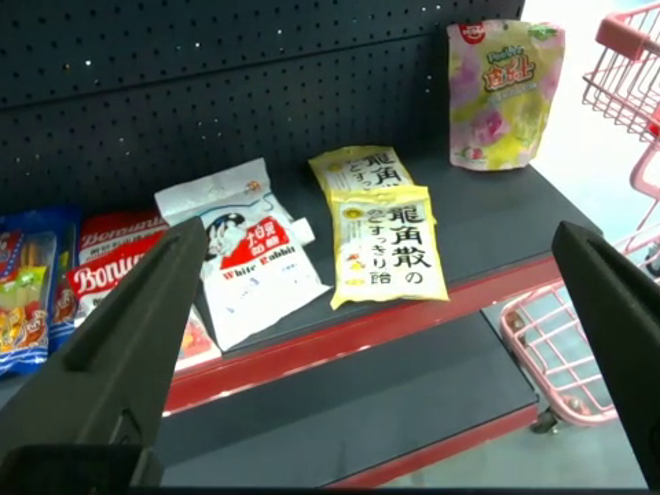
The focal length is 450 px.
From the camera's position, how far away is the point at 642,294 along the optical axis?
0.096 metres

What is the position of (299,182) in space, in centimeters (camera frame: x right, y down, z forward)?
(-4.4, -9.5, 66.5)

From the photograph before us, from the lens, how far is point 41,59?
496mm

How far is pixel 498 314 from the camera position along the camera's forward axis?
0.944m

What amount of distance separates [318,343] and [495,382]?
1.677 ft

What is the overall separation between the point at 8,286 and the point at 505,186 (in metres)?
0.640

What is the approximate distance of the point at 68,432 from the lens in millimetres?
68

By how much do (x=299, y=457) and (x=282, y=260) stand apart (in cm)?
43.0

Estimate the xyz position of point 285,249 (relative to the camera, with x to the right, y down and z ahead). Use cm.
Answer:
(-5.1, 0.3, 52.9)

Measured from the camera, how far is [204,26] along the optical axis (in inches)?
20.63

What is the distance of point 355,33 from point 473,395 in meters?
0.657

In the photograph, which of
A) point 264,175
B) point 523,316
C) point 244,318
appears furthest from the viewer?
point 523,316

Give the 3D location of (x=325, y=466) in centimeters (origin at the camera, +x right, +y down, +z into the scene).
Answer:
(-0.7, 37.6, 76.5)

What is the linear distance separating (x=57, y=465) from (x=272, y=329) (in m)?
0.435

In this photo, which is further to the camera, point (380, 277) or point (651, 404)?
point (380, 277)

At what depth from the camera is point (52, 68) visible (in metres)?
0.505

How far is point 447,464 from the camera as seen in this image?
860 mm

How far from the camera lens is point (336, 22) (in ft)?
1.862

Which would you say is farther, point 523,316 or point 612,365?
point 523,316

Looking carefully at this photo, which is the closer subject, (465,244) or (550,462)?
(465,244)

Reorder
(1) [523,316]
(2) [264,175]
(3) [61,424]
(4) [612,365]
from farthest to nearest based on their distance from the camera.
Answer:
(1) [523,316], (2) [264,175], (4) [612,365], (3) [61,424]

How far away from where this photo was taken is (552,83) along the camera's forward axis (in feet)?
2.048

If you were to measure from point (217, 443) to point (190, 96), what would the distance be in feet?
1.896
